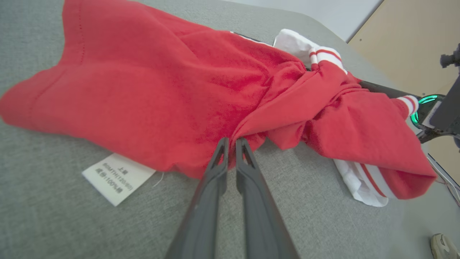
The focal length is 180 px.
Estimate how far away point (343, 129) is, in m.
0.135
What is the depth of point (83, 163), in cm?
9.8
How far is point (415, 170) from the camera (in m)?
0.127
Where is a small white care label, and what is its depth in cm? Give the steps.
Location: (116, 178)
Endpoints: (105, 157), (135, 190)
Size in the image = √((135 - 105)² + (190 - 157)²) = 45 px
True size ≈ 2.7 cm
Depth = focal length × true size / size in the image = 180 × 2.7 / 45 = 10.8 cm
